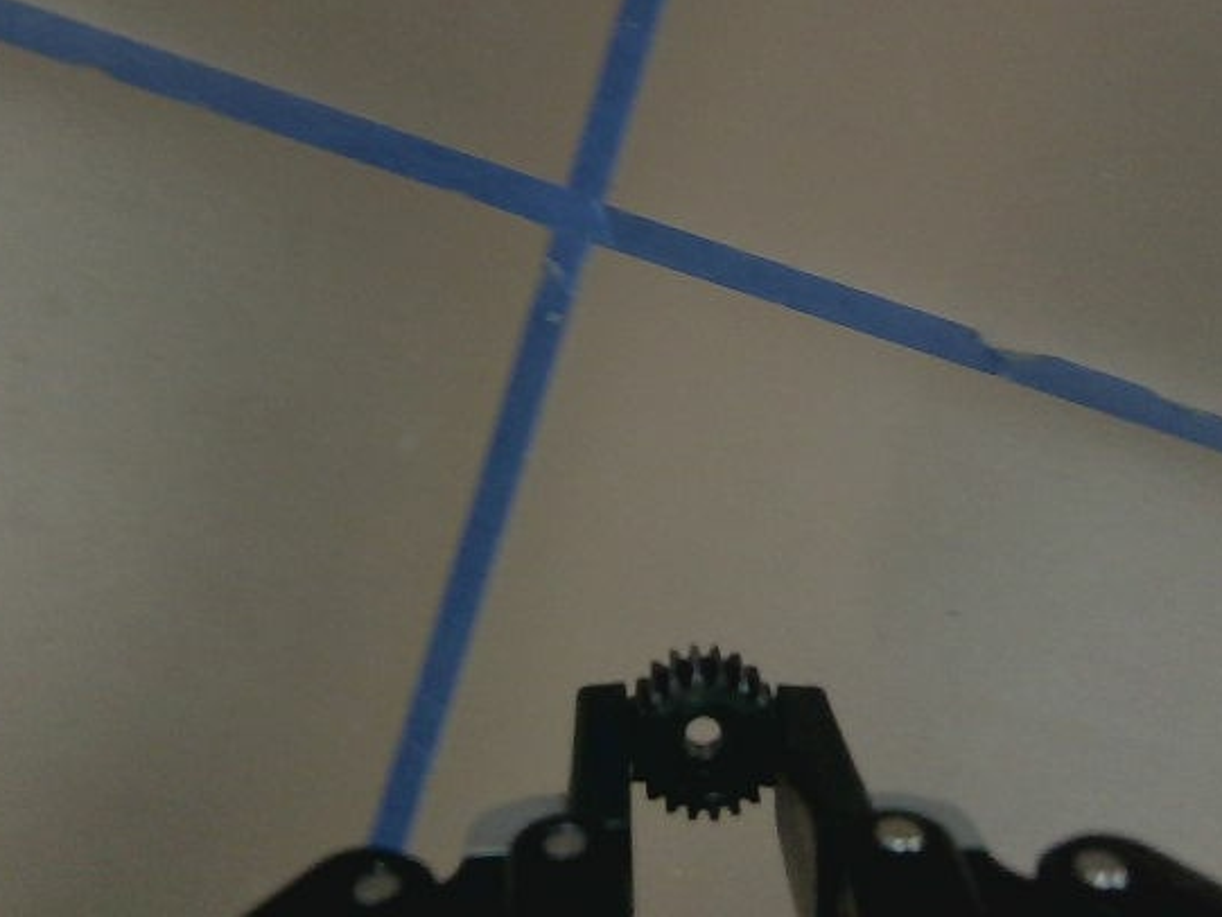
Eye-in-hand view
gripper aperture needed for the smaller black gear (centimeters)?
1.9 centimetres
distance from camera to the smaller black gear?
A. 10.5 centimetres
B. 21.9 centimetres
C. 7.2 centimetres
D. 15.1 centimetres
D. 15.1 centimetres
